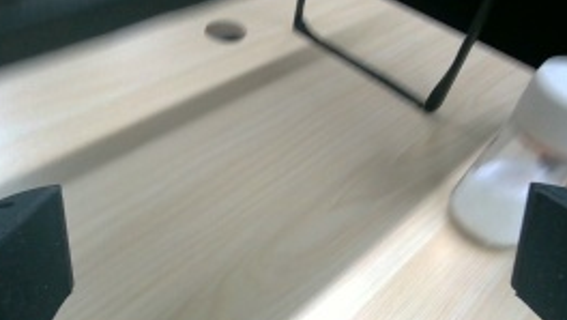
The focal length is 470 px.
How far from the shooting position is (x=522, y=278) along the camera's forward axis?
0.09 metres

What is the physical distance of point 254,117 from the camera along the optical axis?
0.46 metres

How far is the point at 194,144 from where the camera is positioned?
421 millimetres

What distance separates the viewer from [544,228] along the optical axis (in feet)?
0.29

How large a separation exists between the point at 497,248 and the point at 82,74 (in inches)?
16.57

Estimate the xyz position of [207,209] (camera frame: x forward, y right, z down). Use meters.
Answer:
(0.372, -0.062, 0.040)

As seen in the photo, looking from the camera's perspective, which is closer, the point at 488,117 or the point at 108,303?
the point at 108,303

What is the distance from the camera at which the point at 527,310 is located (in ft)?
1.16

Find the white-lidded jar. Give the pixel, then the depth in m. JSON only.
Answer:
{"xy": [548, 153], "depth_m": 0.332}

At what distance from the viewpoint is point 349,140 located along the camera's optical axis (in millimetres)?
458

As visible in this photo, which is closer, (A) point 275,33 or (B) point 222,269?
(B) point 222,269

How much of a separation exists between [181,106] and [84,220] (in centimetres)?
15.7

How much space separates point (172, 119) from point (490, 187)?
28.2 centimetres

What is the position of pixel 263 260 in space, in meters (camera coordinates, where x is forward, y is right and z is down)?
(0.346, -0.016, 0.075)

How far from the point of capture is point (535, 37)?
643 mm

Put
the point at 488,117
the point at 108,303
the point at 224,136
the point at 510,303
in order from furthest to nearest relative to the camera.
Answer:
the point at 488,117 > the point at 224,136 > the point at 510,303 > the point at 108,303

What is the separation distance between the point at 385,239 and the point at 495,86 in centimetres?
29.5

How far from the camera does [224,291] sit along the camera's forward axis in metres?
0.32
